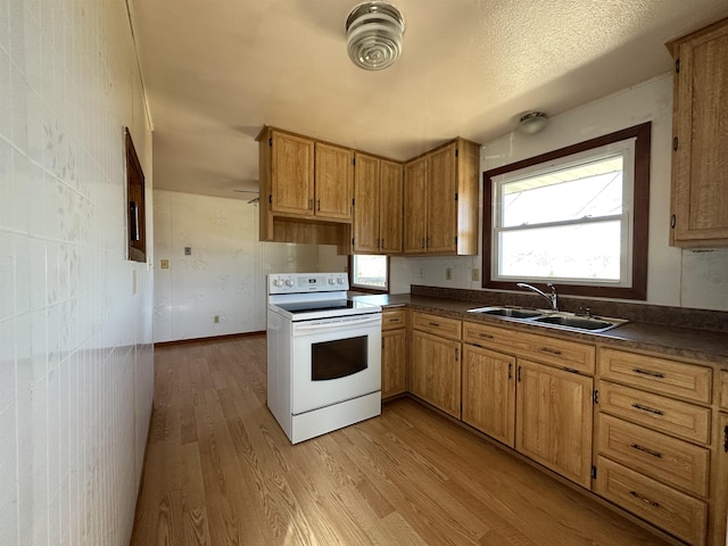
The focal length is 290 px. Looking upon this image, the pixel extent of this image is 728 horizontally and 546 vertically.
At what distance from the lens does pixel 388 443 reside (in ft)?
6.82

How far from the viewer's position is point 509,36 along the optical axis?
1.46m

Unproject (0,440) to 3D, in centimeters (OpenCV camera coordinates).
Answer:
(-44, 20, 35)

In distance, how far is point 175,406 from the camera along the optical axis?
2.58 meters

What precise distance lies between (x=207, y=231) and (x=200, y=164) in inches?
63.2

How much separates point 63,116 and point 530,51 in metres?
1.98

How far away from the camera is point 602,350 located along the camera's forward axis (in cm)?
150

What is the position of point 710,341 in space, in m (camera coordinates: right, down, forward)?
(1.62, 0.32, 1.37)

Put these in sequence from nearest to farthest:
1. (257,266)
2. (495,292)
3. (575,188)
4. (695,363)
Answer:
(695,363) → (575,188) → (495,292) → (257,266)

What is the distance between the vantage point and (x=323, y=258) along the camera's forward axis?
5352 mm

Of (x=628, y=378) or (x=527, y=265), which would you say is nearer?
(x=628, y=378)

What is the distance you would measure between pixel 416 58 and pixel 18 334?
1.91 metres

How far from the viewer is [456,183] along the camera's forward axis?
2650 mm

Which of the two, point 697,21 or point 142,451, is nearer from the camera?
point 697,21

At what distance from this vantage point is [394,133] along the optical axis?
2543mm

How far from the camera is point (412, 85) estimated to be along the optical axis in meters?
1.87

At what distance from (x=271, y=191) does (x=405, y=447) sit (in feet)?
7.12

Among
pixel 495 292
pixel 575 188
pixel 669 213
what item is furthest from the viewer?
pixel 495 292

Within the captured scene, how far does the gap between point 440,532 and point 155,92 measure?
3062 millimetres

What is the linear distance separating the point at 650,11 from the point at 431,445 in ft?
8.61

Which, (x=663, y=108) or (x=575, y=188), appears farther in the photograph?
(x=575, y=188)

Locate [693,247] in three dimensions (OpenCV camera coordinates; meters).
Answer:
(1.74, -0.14, 1.54)

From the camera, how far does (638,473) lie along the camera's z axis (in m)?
1.39
